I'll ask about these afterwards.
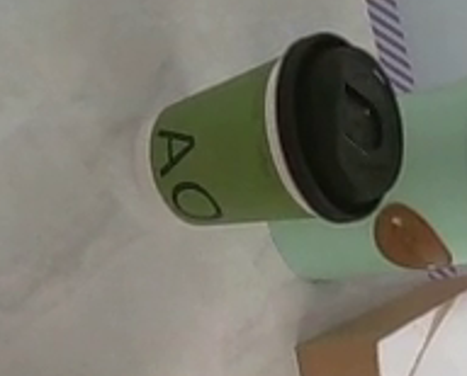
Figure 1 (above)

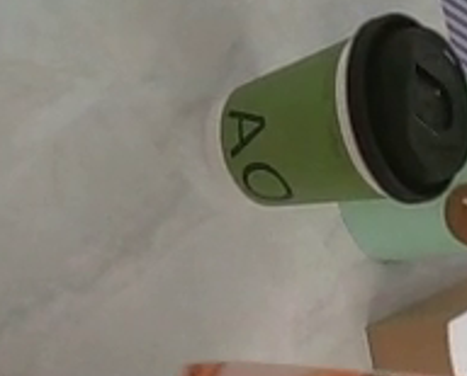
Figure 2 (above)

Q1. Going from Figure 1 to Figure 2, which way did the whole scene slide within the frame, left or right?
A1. Right

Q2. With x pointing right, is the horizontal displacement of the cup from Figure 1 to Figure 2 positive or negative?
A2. Positive

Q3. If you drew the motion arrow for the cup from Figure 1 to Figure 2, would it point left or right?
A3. Right

